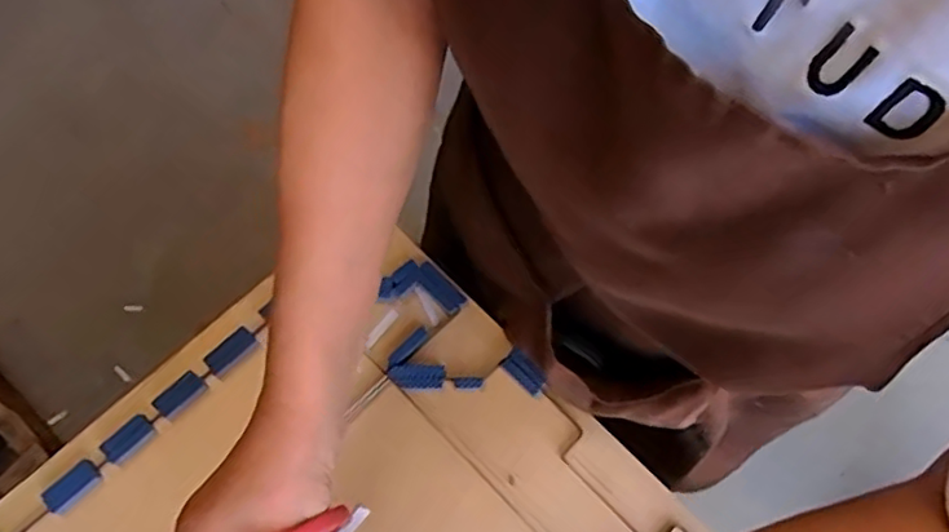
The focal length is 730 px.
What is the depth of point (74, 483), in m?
0.51
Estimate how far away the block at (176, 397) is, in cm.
53.3
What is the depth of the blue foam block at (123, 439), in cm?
52.7
